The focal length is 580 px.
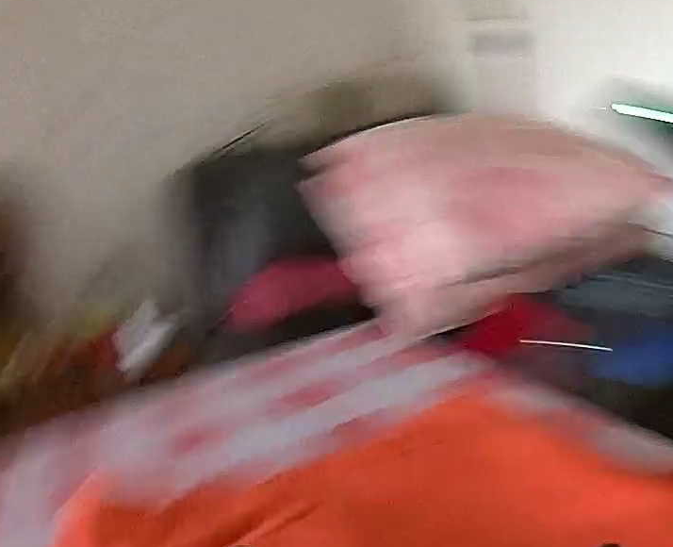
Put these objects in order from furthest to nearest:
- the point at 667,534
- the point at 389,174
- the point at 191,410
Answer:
the point at 389,174, the point at 191,410, the point at 667,534

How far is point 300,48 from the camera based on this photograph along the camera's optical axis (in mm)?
1658

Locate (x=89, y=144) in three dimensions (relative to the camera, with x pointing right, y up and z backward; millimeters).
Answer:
(-699, 391, -1519)

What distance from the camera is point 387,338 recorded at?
637mm

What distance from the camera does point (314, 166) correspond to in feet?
4.407

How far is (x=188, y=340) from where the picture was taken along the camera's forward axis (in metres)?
1.291

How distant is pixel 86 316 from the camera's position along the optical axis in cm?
140.4

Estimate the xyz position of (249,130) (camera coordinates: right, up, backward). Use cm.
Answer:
(-25.7, 41.9, -164.2)

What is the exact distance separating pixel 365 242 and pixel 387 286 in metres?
0.142

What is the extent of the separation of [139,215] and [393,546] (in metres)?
1.491

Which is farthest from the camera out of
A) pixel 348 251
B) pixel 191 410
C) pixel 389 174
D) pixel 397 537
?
pixel 348 251

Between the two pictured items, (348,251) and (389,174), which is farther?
(348,251)

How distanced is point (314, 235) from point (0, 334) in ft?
2.942

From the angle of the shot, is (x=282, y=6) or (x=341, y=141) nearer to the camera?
(x=341, y=141)

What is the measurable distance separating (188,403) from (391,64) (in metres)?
1.454

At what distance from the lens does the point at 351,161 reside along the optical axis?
1.282 metres

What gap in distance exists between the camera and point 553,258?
0.936m

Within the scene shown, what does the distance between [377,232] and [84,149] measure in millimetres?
914

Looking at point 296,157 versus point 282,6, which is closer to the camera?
point 296,157

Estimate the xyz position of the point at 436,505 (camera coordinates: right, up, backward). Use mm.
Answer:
(49, -116, -272)

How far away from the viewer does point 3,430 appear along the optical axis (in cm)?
109.1

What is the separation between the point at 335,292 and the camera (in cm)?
116.3

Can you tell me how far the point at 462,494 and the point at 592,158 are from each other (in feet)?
2.995
